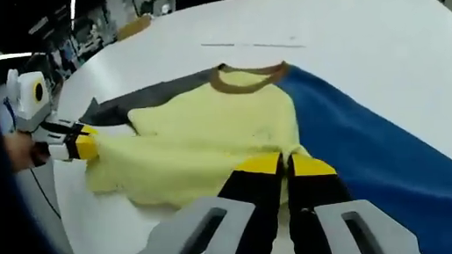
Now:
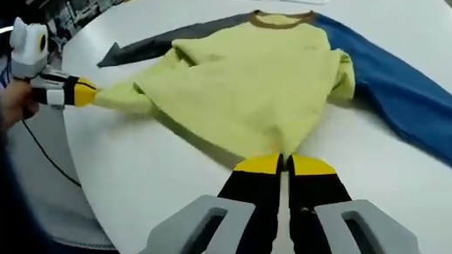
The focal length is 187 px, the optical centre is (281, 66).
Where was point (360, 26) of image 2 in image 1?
[347, 77]
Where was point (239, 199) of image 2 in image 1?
on the gripper
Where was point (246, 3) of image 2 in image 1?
[218, 51]
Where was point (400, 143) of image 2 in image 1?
out of view
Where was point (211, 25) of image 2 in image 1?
[174, 85]
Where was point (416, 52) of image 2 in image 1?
[425, 107]
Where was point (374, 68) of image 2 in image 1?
[358, 156]
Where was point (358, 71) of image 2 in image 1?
hidden
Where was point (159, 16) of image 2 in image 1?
[137, 66]
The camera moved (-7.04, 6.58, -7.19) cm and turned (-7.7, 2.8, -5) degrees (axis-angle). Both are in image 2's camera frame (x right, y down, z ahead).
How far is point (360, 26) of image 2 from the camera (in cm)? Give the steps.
Match in image 1: (347, 77)
Lens distortion: too large to triangulate
Depth ≈ 33.3 cm
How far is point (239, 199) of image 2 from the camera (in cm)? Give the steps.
Match in image 1: it moves with the camera, so can't triangulate
Depth ≈ 6.1 cm
